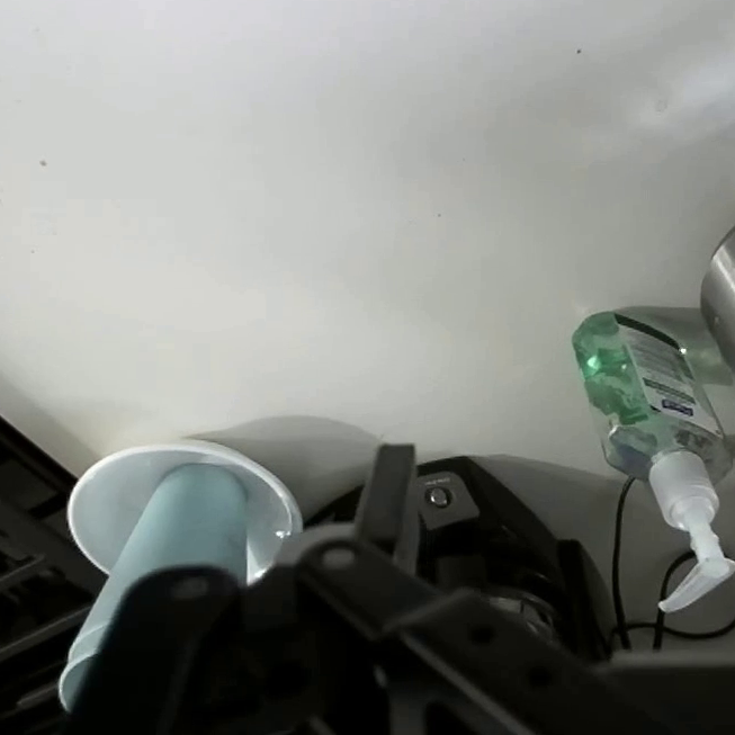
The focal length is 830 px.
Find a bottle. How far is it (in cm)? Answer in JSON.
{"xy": [663, 441], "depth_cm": 40.1}
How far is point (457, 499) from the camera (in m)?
0.515
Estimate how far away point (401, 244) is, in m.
0.442
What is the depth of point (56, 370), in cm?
47.0
